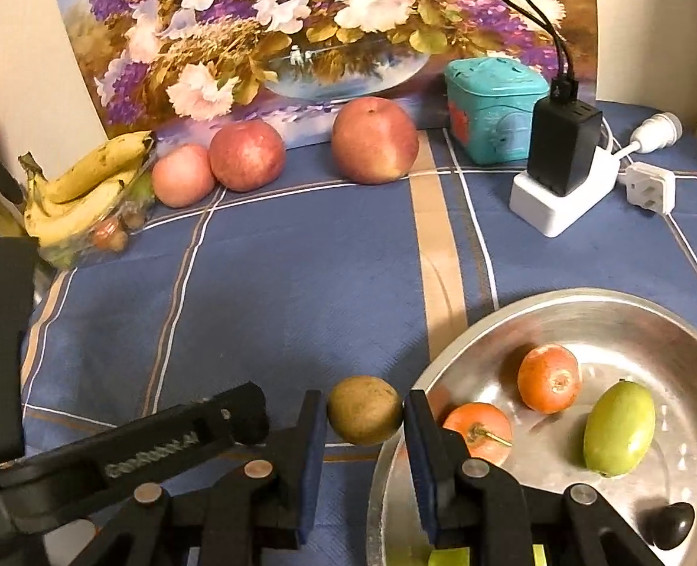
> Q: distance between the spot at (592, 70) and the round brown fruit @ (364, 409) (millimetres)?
About 418 mm, straight-line.
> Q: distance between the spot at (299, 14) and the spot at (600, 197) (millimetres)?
About 327 mm, straight-line.
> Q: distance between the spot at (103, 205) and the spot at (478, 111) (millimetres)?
About 375 mm, straight-line.
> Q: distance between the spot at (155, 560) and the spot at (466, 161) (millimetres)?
About 349 mm, straight-line.
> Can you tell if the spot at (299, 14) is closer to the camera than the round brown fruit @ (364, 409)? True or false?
false
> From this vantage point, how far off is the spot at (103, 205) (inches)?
Estimated at 12.4 in.
